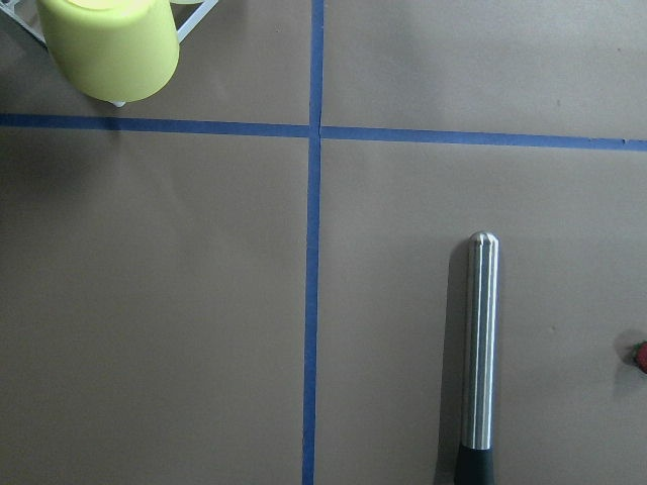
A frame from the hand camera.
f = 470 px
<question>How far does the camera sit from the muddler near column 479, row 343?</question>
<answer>Its depth is about 15 in.</answer>
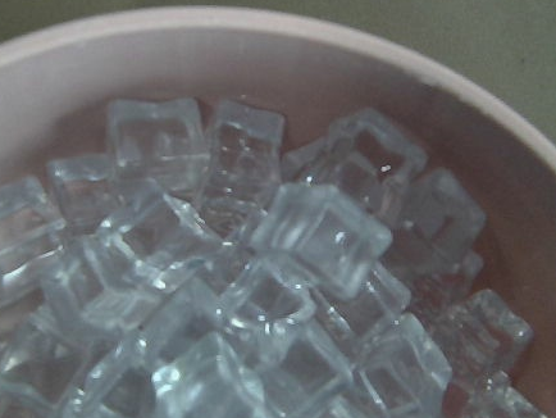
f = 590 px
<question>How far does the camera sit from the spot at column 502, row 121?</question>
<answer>Its depth is about 4 in.</answer>
